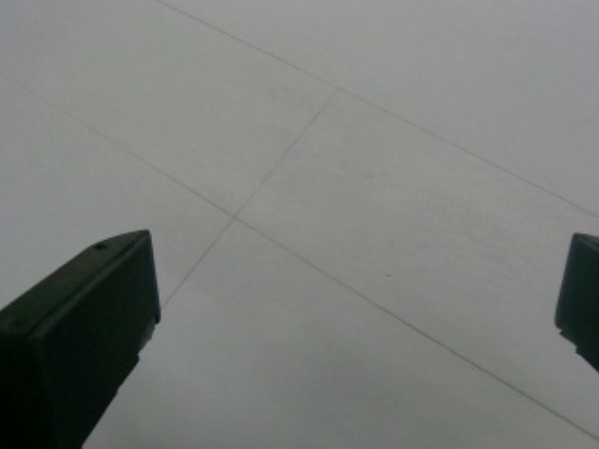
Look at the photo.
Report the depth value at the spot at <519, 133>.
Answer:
approximately 20.6 centimetres
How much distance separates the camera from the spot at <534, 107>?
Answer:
approximately 21.2 centimetres
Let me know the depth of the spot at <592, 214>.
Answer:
approximately 18.6 centimetres
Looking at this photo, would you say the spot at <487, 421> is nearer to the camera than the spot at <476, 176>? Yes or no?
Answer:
yes
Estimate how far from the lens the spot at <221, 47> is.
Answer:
approximately 23.6 centimetres
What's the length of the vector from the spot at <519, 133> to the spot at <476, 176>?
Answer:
approximately 3.7 centimetres
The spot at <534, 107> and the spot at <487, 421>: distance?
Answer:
approximately 16.1 centimetres
